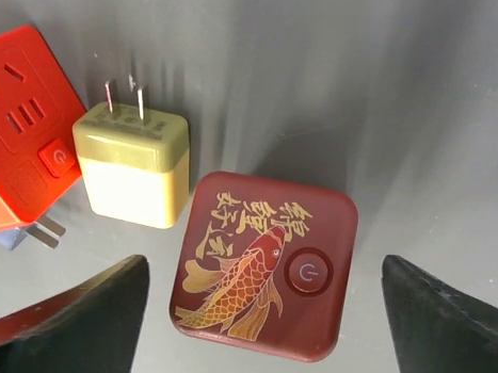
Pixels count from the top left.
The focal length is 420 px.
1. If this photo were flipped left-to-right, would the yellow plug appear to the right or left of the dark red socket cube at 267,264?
right
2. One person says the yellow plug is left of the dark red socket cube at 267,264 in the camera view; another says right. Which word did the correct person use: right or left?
left
